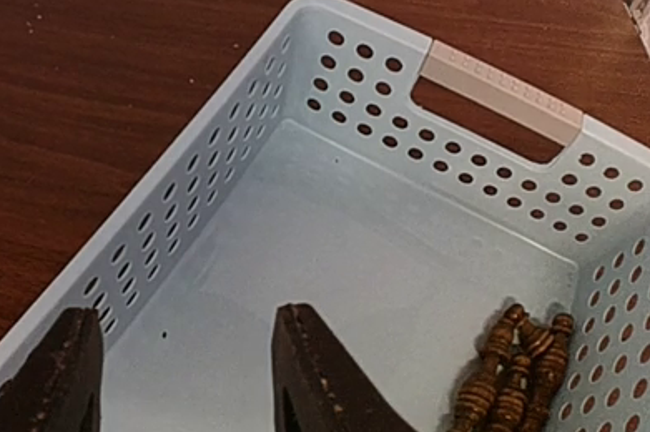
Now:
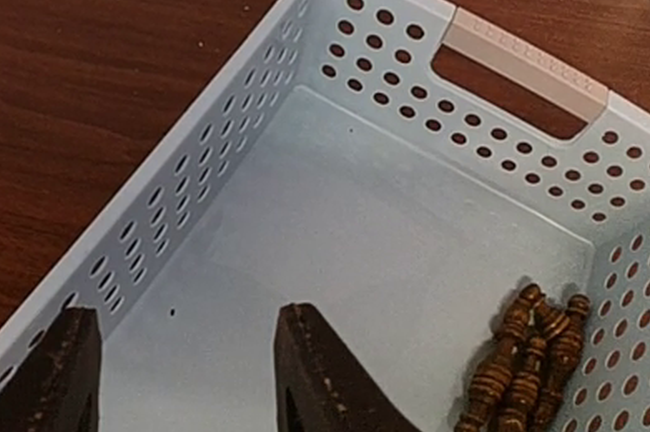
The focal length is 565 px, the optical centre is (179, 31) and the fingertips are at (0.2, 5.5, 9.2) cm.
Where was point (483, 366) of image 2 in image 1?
[468, 383]
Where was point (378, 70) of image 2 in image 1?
[360, 102]
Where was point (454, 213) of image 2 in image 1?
[440, 238]
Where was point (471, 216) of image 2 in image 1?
[456, 241]
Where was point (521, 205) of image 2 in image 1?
[505, 229]
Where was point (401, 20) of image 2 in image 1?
[380, 54]
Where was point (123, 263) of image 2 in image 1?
[116, 285]
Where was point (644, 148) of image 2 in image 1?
[620, 168]
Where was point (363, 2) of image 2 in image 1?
[343, 37]
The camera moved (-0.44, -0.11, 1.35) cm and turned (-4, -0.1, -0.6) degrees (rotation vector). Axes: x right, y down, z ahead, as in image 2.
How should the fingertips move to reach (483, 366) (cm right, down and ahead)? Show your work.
In image 1: (468, 383)
Lens distortion: too large to triangulate
Estimated depth: about 18.5 cm
Right of the camera: about 12.8 cm
Down from the camera: about 14.1 cm
From the fingertips = (right, down, depth) - fingertips = (12.8, 14.1, 18.5) - (0.2, 5.5, 9.2) = (12.6, 8.6, 9.3) cm
Between the fingers? no
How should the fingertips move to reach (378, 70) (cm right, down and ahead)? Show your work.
In image 1: (360, 102)
Lens distortion: small
Corrected for the turn = (360, 102) rotated by (4, 0.1, 0.6) degrees = (359, 64)
Disparity in x = 359 - 378 = -19 px
Pixels from centre = 359 - 179 = 180 px
Depth = (focal length * move right - pixels from centre * move ahead) / disparity = (565 * (-0.44) - 180 * 1.35) / (-19) = (-248.6 - 243) / (-19) = -491.6 / (-19) = 25.9 cm
Right of the camera: about 9.5 cm
Down from the camera: about 1.9 cm
From the fingertips = (right, down, depth) - fingertips = (9.5, 1.9, 25.9) - (0.2, 5.5, 9.2) = (9.3, -3.6, 16.7) cm
Between the fingers? no
